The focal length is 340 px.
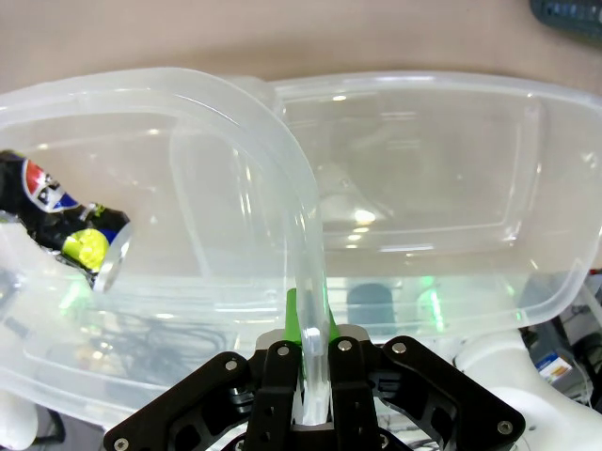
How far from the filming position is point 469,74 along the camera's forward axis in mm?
245

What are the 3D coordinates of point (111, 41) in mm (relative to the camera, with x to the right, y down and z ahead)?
(-175, -176, 245)

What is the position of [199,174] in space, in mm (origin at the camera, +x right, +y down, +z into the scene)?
(-96, -55, 311)

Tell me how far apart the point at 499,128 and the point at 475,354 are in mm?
290

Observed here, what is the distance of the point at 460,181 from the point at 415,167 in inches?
1.93

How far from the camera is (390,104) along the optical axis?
0.878 feet

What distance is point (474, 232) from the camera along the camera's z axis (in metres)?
0.327

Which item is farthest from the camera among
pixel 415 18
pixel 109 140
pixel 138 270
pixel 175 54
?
pixel 138 270

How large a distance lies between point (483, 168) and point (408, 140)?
0.082m

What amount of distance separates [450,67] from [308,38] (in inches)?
4.73

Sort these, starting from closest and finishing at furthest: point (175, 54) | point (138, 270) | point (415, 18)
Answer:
point (415, 18)
point (175, 54)
point (138, 270)

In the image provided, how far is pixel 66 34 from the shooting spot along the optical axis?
237mm

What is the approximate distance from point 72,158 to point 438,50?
375mm

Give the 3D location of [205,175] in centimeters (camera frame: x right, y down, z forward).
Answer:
(-9.0, -5.4, 31.1)

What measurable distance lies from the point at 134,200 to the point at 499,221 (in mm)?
386

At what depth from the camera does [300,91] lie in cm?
26.8

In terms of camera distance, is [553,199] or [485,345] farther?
[485,345]

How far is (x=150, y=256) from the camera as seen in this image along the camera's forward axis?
1.209 feet

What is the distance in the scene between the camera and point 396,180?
305 millimetres

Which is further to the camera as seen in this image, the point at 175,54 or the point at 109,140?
the point at 109,140

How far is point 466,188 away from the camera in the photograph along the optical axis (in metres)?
0.302

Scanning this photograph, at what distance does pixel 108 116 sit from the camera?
11.14 inches
